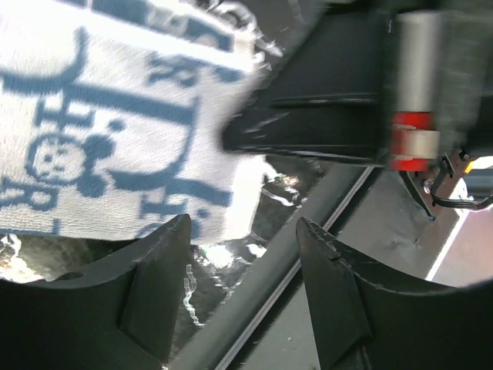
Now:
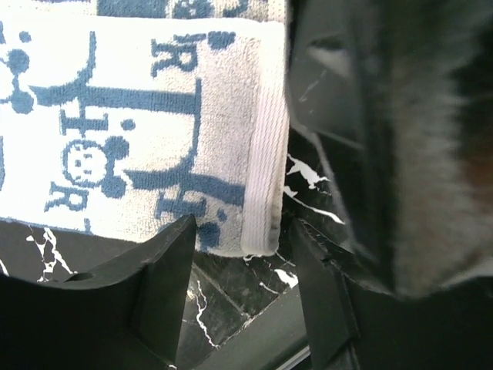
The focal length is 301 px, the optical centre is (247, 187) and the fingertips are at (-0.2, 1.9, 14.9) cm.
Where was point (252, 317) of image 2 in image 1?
[232, 289]
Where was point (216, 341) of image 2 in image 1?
[203, 319]
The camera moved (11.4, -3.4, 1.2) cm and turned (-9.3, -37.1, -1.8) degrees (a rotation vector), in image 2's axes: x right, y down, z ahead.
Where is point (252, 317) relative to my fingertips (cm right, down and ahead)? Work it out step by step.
In image 1: (232, 289)
Lens distortion: small
With the camera's turn undone = (232, 289) rotated by (9.3, 37.1, 1.8) degrees = (444, 253)
Disparity in x = 444 - 252 = 192 px
Pixels from centre = 444 - 247 = 197 px
Depth = (focal length * move right - pixels from centre * move ahead) / disparity = (301 * 11.4 - 197 * 1.2) / 192 = (3431.4 - 236.4) / 192 = 3195 / 192 = 16.6 cm
Right of the camera = (x - centre x) * depth / focal length = (252 - 247) * 16.6 / 301 = 0.3 cm
Down from the camera = (y - centre y) * depth / focal length = (317 - 187) * 16.6 / 301 = 7.2 cm
Offset = (right, down, depth) - fingertips = (0.3, 7.2, 16.6) - (-0.2, 1.9, 14.9) = (0.5, 5.3, 1.7) cm
Is that point where the fingertips would close? no
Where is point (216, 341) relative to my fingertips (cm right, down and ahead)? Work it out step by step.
In image 1: (203, 319)
Lens distortion: small
With the camera's turn undone = (203, 319) rotated by (9.3, 37.1, 1.8) degrees = (405, 276)
Disparity in x = 405 - 216 = 189 px
Pixels from centre = 405 - 247 = 158 px
Depth = (focal length * move right - pixels from centre * move ahead) / disparity = (301 * 11.4 - 158 * 1.2) / 189 = (3431.4 - 189.6) / 189 = 3241.8 / 189 = 17.2 cm
Right of the camera = (x - centre x) * depth / focal length = (216 - 247) * 17.2 / 301 = -1.8 cm
Down from the camera = (y - centre y) * depth / focal length = (341 - 187) * 17.2 / 301 = 8.8 cm
Offset = (right, down, depth) - fingertips = (-1.8, 8.8, 17.2) - (-0.2, 1.9, 14.9) = (-1.6, 6.9, 2.3) cm
Is that point where the fingertips would close? no
